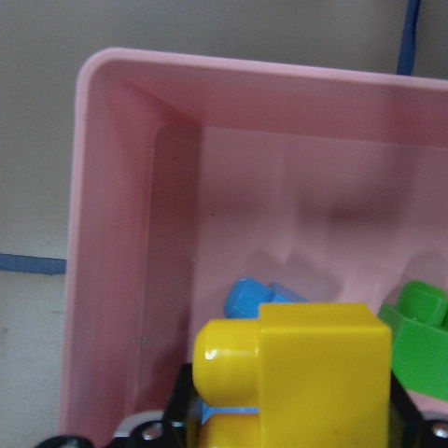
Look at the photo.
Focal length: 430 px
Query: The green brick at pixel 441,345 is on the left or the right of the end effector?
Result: I'd say right.
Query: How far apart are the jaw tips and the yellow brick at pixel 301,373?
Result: I estimate 3.0 centimetres.
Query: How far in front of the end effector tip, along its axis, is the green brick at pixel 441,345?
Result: Looks like 7.2 centimetres.
